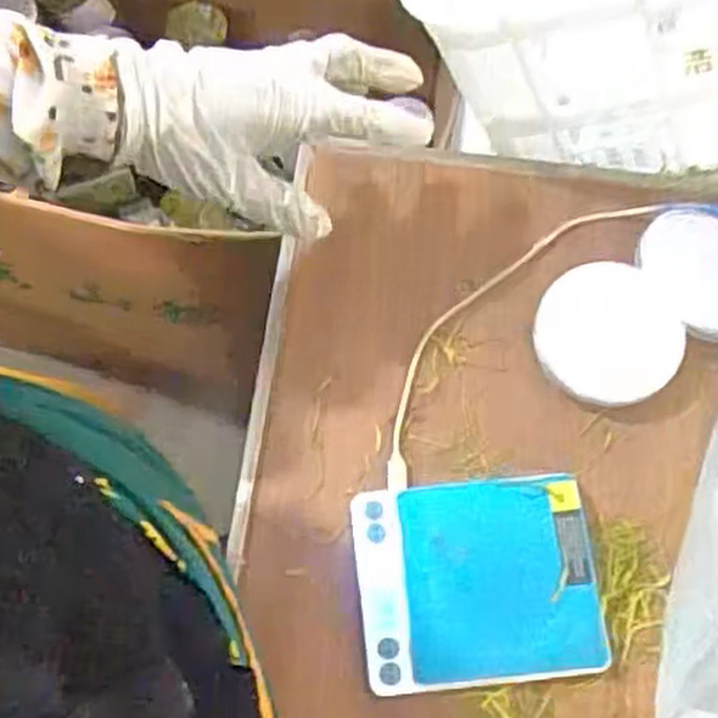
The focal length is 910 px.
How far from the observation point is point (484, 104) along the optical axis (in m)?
0.561

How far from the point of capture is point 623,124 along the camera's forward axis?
0.561 metres

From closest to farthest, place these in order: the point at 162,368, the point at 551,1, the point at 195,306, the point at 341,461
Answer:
1. the point at 551,1
2. the point at 341,461
3. the point at 195,306
4. the point at 162,368

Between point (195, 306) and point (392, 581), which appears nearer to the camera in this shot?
point (392, 581)

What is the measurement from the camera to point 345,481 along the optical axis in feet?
1.682

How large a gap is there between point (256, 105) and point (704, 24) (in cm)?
24.2

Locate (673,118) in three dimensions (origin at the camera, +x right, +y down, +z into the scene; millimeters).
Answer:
(194, -148, 556)

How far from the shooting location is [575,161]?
0.595m

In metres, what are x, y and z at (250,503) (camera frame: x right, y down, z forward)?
(-0.062, 0.082, 0.520)

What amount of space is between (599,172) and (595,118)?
4.5 cm

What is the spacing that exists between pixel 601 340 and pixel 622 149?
0.139 m

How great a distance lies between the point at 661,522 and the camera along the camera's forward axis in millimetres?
511

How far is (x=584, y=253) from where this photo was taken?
0.553 meters

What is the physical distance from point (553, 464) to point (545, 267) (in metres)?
0.124

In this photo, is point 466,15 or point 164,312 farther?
point 164,312

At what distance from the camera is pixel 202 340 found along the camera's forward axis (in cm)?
109.2

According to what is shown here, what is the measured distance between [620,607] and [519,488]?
83mm

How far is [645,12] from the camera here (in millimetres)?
465

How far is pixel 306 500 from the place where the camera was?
1.684 ft

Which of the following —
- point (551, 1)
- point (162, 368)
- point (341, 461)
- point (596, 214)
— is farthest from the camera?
point (162, 368)

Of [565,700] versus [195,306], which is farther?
[195,306]

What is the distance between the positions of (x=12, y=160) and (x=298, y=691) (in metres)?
0.296

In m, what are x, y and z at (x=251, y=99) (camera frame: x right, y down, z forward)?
(-0.052, -0.125, 0.434)
